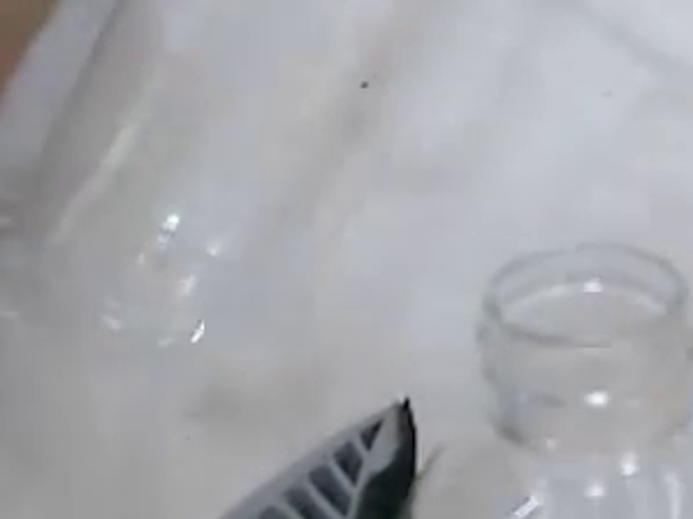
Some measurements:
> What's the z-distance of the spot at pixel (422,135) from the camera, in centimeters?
The depth is 17.2 cm.
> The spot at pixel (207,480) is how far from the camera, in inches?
Its depth is about 8.0 in.
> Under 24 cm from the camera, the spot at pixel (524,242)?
yes
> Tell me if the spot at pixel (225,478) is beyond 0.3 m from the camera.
no
